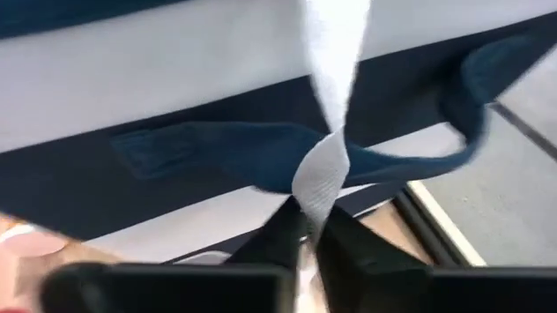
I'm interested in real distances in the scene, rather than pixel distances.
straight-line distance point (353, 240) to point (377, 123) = 6.8 cm.
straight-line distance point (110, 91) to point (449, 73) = 11.1 cm.
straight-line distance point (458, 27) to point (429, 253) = 23.9 cm.
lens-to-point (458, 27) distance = 8.6 cm.
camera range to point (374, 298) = 5.2 cm.
